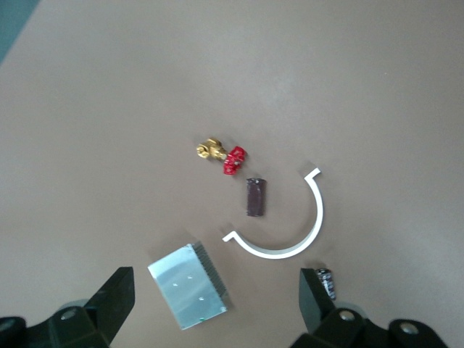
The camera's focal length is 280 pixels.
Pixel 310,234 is 0.6 inches above the table.
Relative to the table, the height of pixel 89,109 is 0.0 inches.
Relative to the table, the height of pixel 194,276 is 1.5 inches.
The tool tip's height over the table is 12.8 inches.
